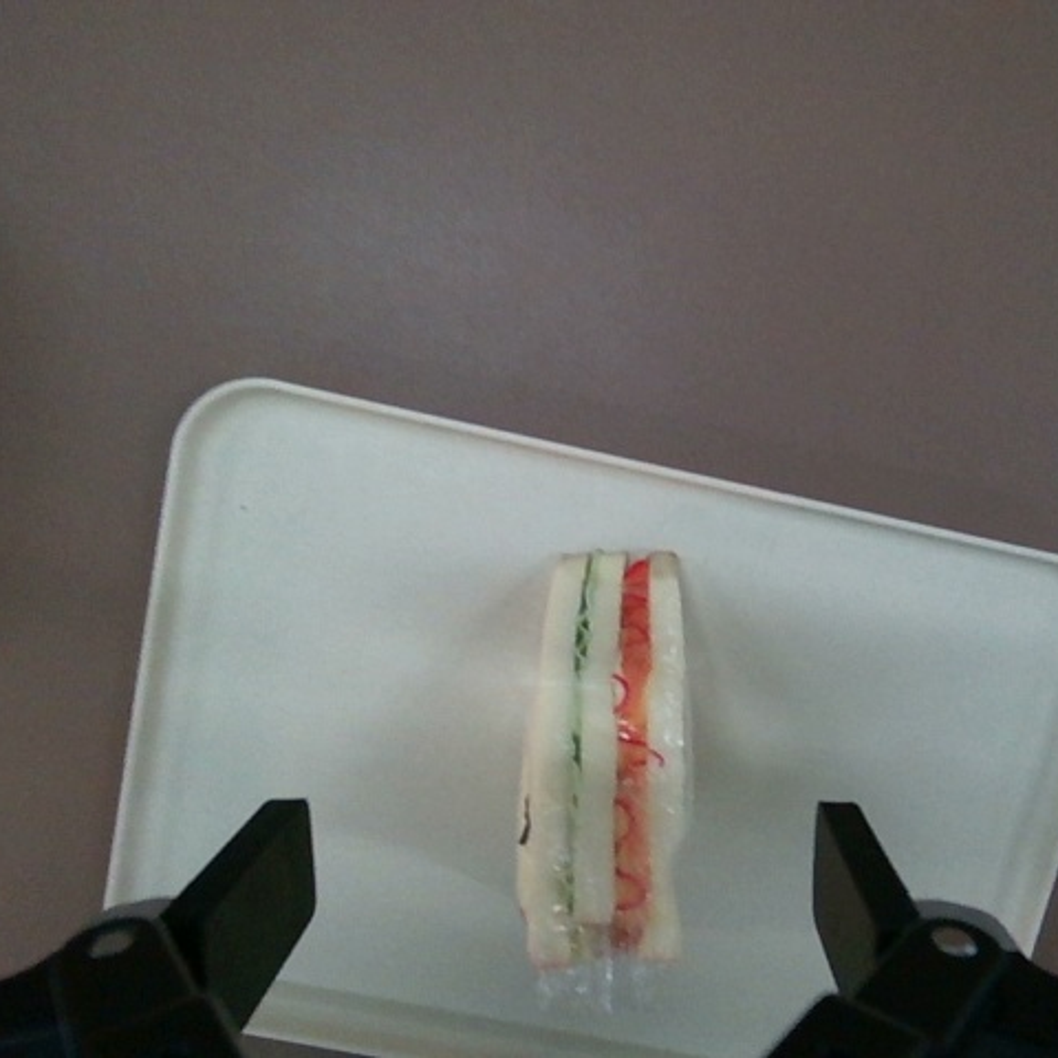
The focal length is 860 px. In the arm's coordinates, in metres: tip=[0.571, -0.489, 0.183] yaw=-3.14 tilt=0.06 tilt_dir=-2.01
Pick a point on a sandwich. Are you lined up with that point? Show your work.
Sandwich: pixel (609, 772)
Where the gripper would land: (588, 640)
Gap right in the picture ~ 0.007 m
Gap up in the picture ~ -0.041 m
Picture right, in the arm's axes = (cos(yaw), sin(yaw)) = (cos(-3.14), sin(-3.14)) = (-1.000, -0.002)
Picture up, in the arm's axes = (-sin(yaw), cos(yaw)) = (0.002, -1.000)
Move = gap right * picture right + gap up * picture up = 0.007 * (-1.000, -0.002) + (-0.041) * (0.002, -1.000) = (-0.007, 0.041) m
Target = tip + move = (0.571, -0.489) + (-0.007, 0.041) = (0.564, -0.448) m
Distance to move = sqrt((-0.007)**2 + 0.041**2) = 0.042 m
Lined up (within 0.02 m)? 0.042 >= 0.02, so no
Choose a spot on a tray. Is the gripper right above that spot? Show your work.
Tray: pixel (322, 574)
Where the gripper would land: (588, 640)
Gap right in the picture ~ -0.104 m
Gap up in the picture ~ 0.021 m
Picture right, in the arm's axes = (cos(yaw), sin(yaw)) = (cos(-3.14), sin(-3.14)) = (-1.000, -0.002)
Picture up, in the arm's axes = (-sin(yaw), cos(yaw)) = (0.002, -1.000)
Move = gap right * picture right + gap up * picture up = -0.104 * (-1.000, -0.002) + 0.021 * (0.002, -1.000) = (0.104, -0.021) m
Target = tip + move = (0.571, -0.489) + (0.104, -0.021) = (0.675, -0.510) m
Distance to move = sqrt(0.104**2 + (-0.021)**2) = 0.106 m
Lined up (within 0.02 m)? 0.106 >= 0.02, so no
